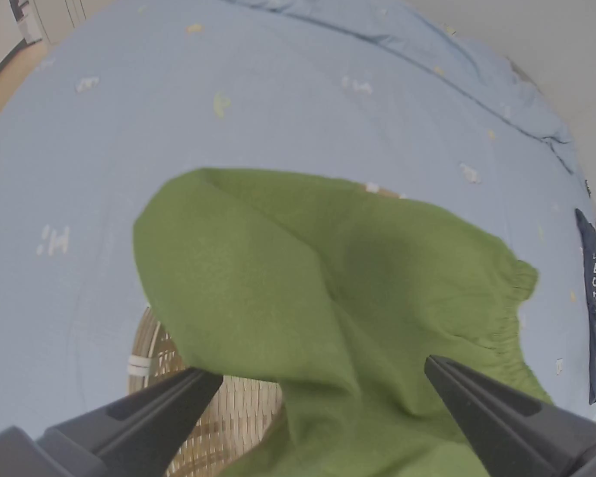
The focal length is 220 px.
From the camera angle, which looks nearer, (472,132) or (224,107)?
(224,107)

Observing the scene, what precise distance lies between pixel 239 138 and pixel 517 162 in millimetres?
585

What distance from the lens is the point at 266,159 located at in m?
0.228

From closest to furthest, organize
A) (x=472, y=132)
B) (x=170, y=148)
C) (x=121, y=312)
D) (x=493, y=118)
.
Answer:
(x=121, y=312)
(x=170, y=148)
(x=472, y=132)
(x=493, y=118)

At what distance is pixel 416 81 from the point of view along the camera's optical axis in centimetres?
34.5

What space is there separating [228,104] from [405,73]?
0.344 m

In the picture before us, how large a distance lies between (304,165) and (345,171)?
0.046m

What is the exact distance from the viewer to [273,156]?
0.231 m

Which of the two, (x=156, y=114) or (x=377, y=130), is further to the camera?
(x=377, y=130)

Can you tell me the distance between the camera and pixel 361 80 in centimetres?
30.5

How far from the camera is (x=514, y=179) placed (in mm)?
331

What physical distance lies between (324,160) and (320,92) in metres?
0.118

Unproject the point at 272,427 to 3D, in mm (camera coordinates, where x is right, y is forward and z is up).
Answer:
(-26, 149, -156)

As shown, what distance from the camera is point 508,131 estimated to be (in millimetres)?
401

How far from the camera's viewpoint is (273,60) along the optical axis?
0.928 ft

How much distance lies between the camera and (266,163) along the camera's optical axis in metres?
0.227

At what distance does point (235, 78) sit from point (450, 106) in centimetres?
39.9

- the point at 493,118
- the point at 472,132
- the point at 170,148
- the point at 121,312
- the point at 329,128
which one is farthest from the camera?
the point at 493,118

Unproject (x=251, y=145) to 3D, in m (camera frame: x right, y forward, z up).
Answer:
(-0.051, 0.230, 0.099)

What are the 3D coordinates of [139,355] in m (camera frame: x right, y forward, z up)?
(-0.086, 0.096, -0.060)

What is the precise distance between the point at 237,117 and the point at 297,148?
80 mm

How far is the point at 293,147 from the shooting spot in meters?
0.239
